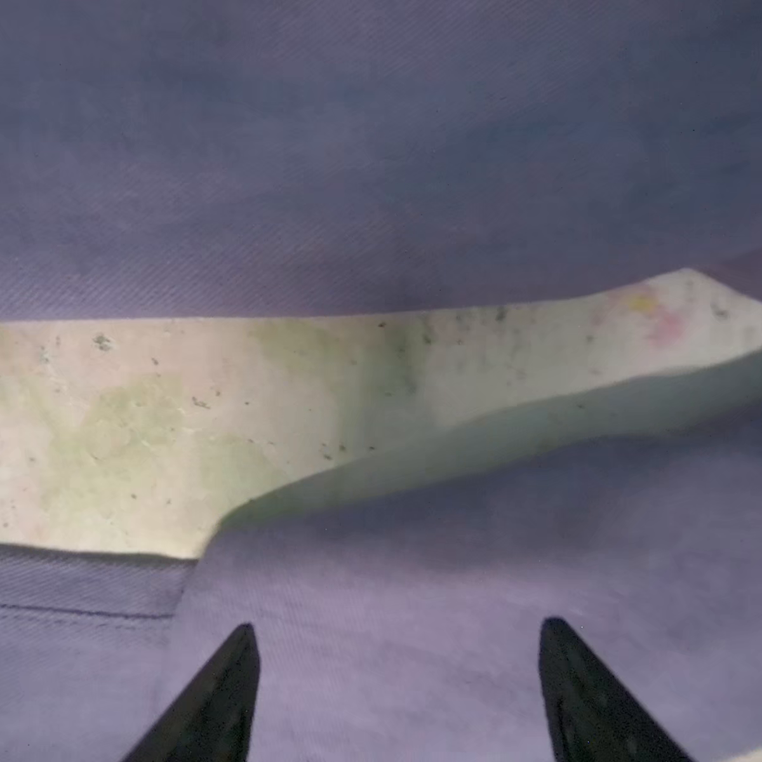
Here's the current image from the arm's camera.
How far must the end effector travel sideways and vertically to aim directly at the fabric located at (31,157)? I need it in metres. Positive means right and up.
[-0.096, 0.089]
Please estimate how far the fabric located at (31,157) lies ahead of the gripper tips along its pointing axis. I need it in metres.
0.069
